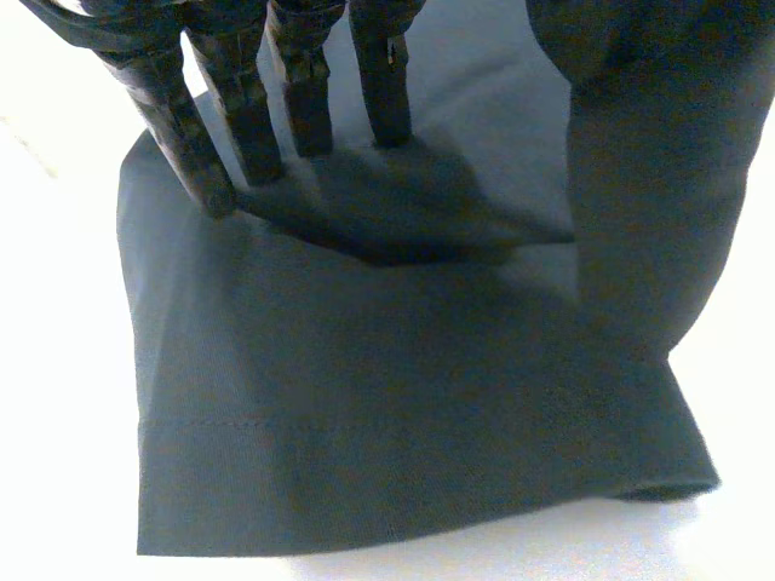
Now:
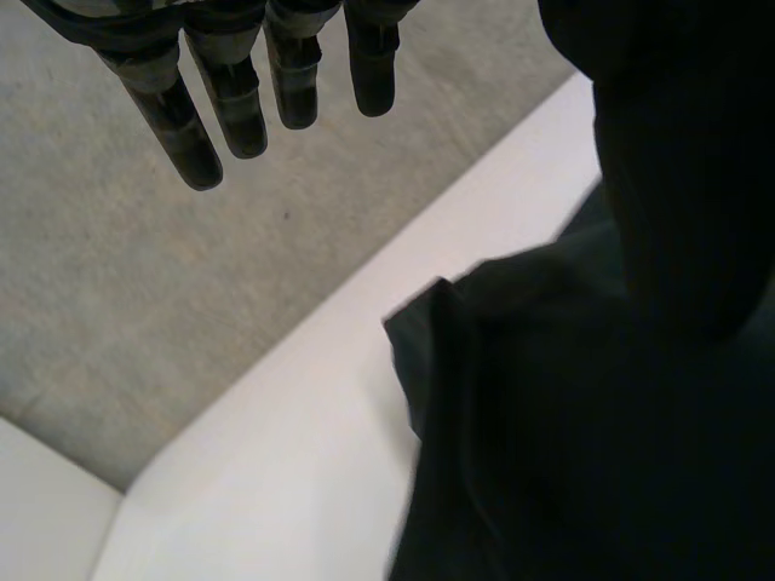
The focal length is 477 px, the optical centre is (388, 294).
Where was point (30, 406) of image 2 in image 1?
out of view
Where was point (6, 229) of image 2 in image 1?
out of view
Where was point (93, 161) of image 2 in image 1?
out of view
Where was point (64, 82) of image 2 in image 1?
out of view
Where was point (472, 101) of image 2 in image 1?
out of view
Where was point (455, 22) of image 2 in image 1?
out of view
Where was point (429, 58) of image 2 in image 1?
out of view
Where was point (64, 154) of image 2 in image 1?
out of view
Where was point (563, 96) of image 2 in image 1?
out of view
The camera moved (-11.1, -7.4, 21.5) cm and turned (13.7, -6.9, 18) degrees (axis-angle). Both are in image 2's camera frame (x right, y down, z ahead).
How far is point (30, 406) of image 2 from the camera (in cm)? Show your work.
In image 1: out of view, so can't triangulate
Depth by eye ≈ 50.5 cm
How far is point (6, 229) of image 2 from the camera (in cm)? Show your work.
In image 1: out of view, so can't triangulate
Depth by eye ≈ 45.5 cm
